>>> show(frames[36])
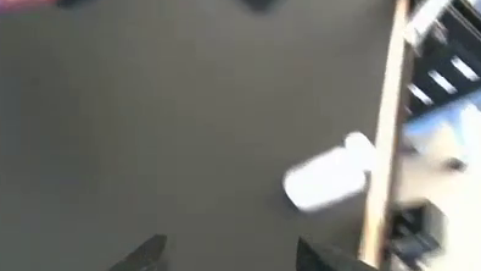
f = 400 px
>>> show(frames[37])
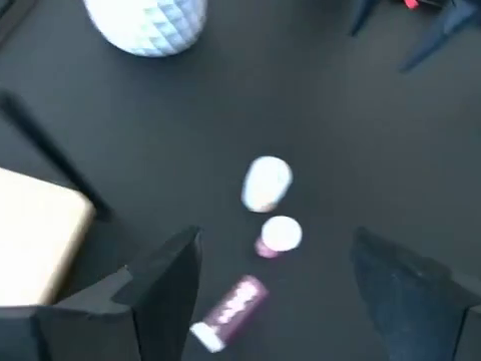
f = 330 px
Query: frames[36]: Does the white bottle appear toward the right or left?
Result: right
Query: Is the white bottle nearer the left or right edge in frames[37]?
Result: left
